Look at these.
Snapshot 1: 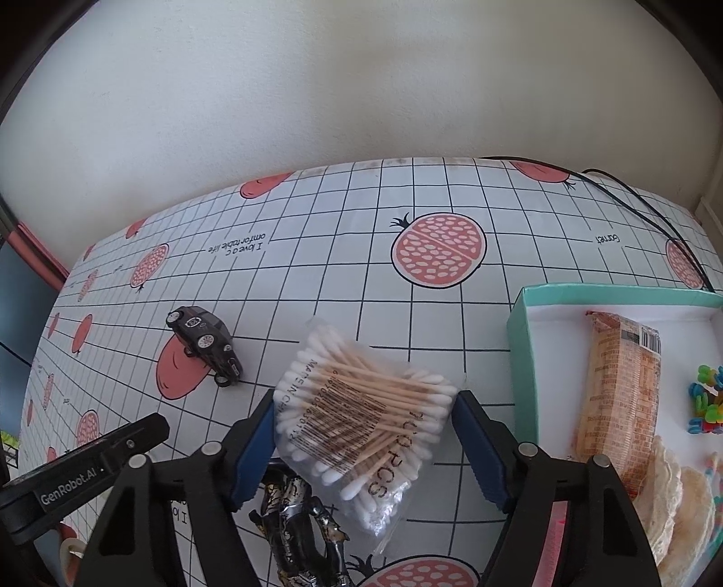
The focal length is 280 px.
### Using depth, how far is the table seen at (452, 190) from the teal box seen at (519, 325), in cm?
14 cm.

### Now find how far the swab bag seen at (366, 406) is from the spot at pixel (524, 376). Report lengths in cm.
7 cm.

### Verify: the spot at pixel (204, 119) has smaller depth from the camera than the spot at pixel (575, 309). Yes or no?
No.

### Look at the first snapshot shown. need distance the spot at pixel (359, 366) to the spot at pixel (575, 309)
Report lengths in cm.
12 cm.

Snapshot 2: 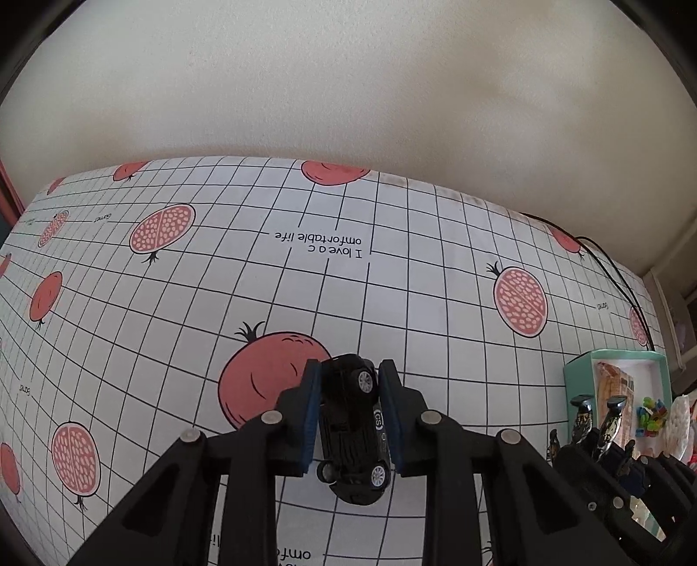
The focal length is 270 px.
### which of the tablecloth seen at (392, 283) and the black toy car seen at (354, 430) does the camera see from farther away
The tablecloth.

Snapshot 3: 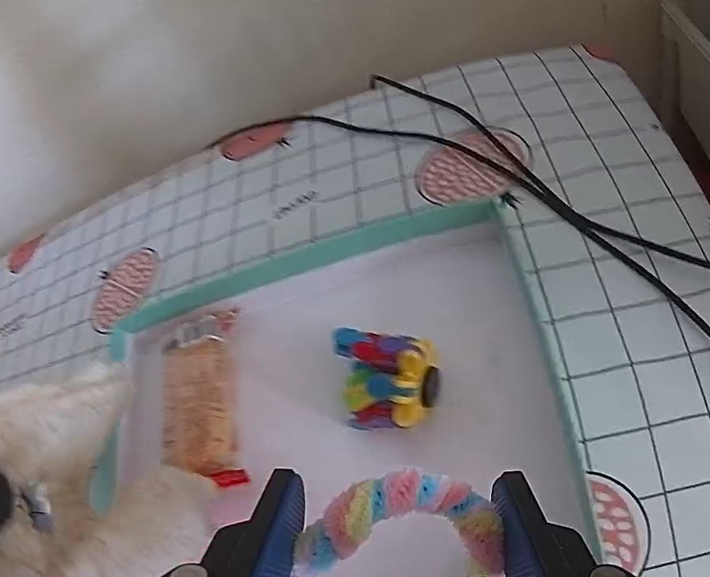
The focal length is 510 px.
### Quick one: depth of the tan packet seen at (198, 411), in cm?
23 cm.

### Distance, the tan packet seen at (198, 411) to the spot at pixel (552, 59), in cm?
32 cm.

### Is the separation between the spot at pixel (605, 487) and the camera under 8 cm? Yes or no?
No.

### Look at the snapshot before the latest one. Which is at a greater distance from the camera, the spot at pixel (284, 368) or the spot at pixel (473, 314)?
The spot at pixel (473, 314).

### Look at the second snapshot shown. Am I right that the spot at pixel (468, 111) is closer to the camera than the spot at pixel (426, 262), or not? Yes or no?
No.

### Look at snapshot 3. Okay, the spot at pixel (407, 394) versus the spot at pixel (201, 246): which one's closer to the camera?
The spot at pixel (407, 394).

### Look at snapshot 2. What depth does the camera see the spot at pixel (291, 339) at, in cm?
16 cm.

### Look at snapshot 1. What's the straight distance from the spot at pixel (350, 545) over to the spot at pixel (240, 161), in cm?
44 cm.

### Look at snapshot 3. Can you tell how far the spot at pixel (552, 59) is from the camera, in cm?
32 cm.

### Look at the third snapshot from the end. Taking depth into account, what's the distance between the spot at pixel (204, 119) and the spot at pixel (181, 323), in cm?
32 cm.

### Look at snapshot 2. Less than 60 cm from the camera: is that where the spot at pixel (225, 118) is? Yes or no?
Yes.

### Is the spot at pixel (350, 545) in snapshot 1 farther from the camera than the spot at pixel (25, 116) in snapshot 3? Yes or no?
No.

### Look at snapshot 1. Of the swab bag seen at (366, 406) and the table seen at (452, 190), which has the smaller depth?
The swab bag.

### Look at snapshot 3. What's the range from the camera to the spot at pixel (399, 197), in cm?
29 cm.

